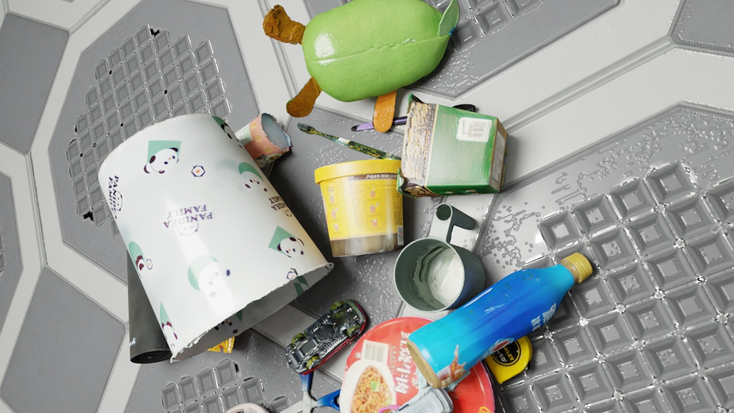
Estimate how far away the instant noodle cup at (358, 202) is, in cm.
68.4
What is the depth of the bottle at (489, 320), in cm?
57.0
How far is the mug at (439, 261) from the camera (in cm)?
62.4
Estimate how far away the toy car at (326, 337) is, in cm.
71.5
